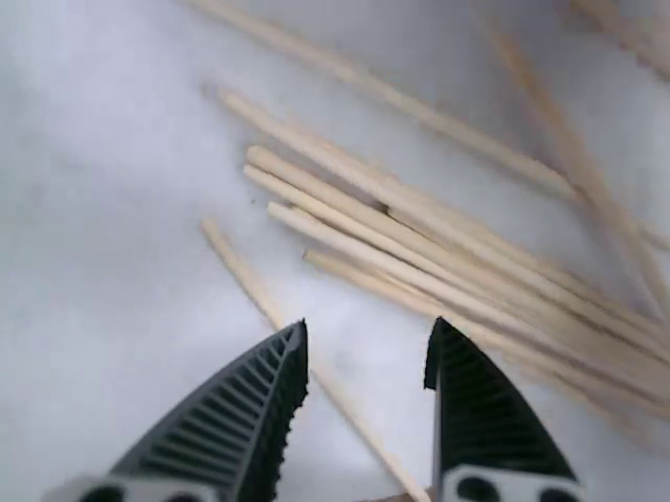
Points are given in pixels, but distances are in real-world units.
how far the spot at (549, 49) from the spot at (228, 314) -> 0.125 m
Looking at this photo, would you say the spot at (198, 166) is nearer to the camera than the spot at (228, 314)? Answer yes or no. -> yes
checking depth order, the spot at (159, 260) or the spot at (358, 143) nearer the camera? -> the spot at (358, 143)
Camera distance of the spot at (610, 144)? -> 0.137 m
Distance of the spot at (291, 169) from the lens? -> 0.136 m
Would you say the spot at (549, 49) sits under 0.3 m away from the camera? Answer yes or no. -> yes
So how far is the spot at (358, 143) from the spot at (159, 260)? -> 0.074 m
